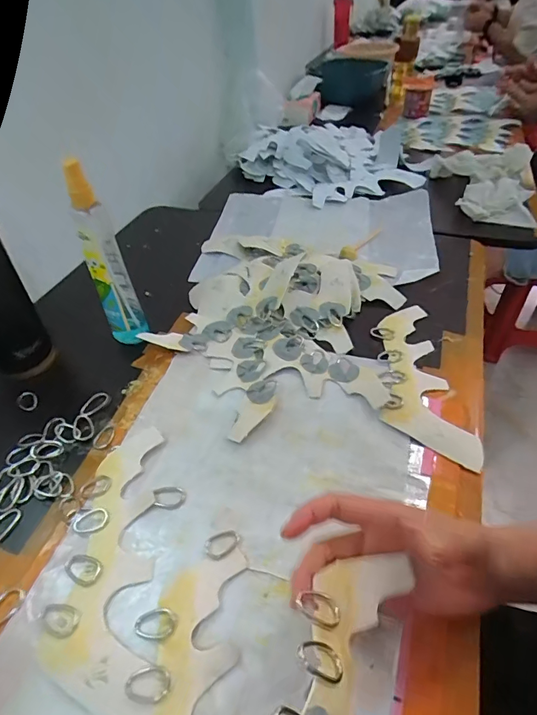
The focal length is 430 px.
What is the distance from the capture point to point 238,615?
311mm

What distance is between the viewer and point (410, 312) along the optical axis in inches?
21.42

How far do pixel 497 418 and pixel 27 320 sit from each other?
4.225 feet

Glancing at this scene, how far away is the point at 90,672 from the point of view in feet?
0.943

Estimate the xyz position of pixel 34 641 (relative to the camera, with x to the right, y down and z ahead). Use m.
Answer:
(-0.167, 0.204, 0.307)

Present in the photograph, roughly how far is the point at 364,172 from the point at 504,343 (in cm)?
90.3

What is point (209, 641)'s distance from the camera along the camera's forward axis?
0.299 m

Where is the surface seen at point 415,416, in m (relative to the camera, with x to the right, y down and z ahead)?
(0.146, 0.058, 0.425)

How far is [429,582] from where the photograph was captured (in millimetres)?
282

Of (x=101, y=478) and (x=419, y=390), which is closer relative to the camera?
(x=101, y=478)

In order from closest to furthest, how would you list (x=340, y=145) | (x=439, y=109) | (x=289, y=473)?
(x=289, y=473), (x=340, y=145), (x=439, y=109)

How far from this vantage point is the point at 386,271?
0.616 m

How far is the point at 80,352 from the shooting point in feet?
1.850

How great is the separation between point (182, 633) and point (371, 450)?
215 mm

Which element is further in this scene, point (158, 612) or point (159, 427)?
point (159, 427)

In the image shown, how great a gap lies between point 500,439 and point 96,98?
1392 millimetres

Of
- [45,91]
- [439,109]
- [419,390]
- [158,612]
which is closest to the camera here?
[158,612]

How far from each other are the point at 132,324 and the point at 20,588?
0.296 metres

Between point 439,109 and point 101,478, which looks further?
point 439,109

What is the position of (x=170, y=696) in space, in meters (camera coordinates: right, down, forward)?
(-0.063, 0.219, 0.277)

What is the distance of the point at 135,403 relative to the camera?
1.527ft

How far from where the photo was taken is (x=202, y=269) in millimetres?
660

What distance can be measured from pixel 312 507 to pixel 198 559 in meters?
0.120
